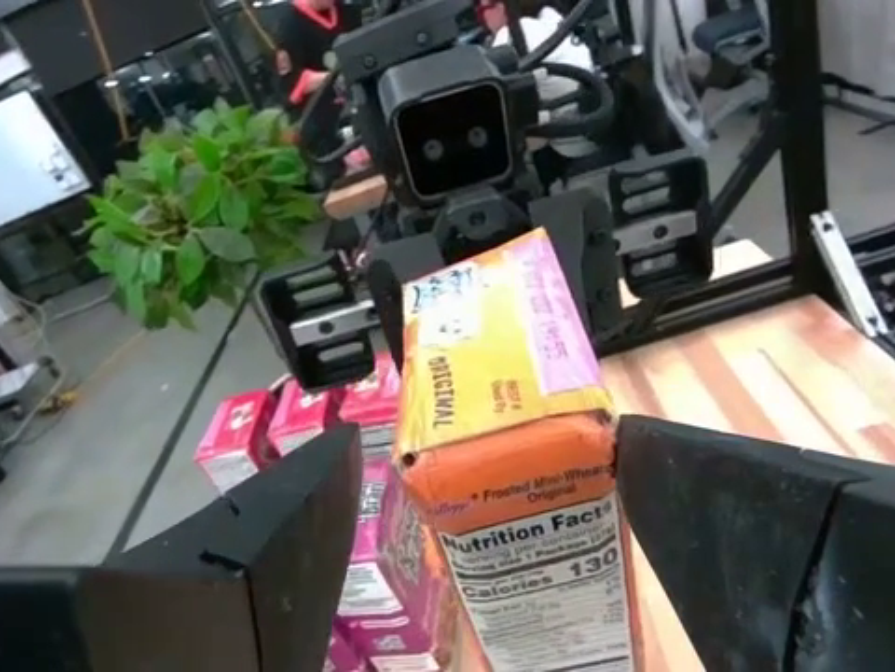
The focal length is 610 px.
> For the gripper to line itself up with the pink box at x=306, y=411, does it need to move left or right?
left
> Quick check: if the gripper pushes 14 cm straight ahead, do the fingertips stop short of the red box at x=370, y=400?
yep
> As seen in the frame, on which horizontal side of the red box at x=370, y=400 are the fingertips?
right
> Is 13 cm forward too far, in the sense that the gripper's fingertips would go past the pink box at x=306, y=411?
nope
